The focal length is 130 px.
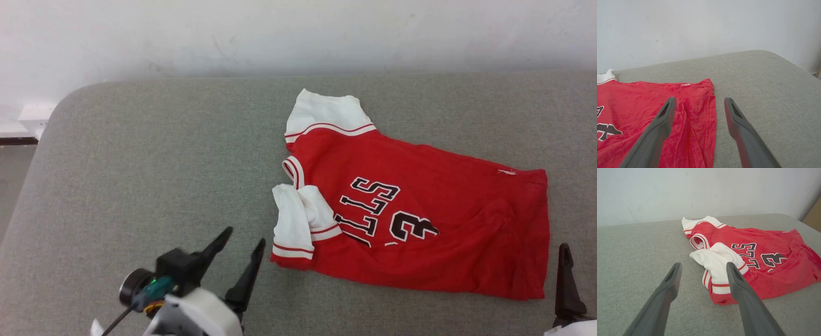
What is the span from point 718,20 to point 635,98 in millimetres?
449

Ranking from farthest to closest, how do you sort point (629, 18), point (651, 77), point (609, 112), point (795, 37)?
1. point (795, 37)
2. point (629, 18)
3. point (651, 77)
4. point (609, 112)

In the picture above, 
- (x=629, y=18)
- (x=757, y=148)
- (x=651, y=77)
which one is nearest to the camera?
(x=757, y=148)

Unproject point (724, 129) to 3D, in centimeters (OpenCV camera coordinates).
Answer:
(2.5, 7.5, 21.0)

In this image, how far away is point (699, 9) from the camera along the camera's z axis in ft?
1.618

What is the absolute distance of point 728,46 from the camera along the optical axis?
61.5 centimetres

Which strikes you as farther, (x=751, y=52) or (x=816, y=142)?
(x=751, y=52)

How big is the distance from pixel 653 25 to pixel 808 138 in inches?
22.42

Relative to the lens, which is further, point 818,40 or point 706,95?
point 818,40

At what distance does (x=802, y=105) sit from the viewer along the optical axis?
25.3 cm

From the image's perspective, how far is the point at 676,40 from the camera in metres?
0.544

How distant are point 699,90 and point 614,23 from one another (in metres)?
0.461

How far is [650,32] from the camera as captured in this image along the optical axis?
19.71 inches

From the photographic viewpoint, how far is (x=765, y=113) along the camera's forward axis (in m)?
0.237

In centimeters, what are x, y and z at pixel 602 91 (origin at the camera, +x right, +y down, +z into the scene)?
(-25.4, 1.8, 28.2)

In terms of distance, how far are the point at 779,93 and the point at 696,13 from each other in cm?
42.2

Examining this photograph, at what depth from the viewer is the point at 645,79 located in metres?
0.339

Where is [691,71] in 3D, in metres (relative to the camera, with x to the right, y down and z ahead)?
(-0.051, -0.035, 0.363)

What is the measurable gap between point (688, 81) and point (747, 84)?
5.58 inches

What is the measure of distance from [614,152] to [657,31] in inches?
18.61

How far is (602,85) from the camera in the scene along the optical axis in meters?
0.302

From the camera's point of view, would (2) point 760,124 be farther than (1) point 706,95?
No

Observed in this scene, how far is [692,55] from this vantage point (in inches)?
23.74
